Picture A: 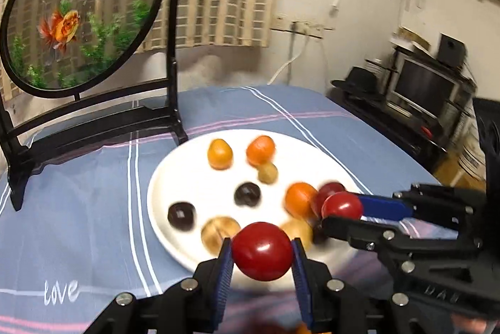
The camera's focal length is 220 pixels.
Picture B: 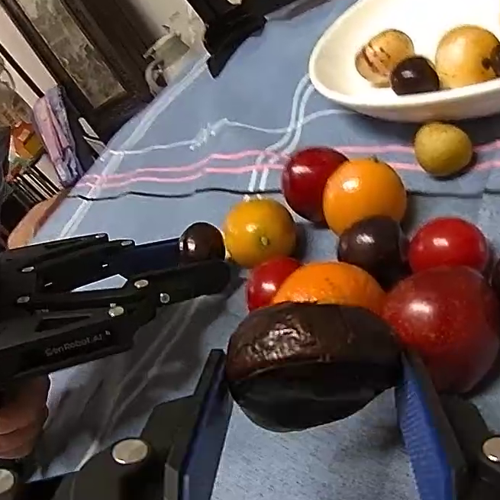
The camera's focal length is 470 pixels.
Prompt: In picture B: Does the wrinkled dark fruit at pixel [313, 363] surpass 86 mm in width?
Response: no

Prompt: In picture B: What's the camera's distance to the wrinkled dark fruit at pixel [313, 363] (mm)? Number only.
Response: 101

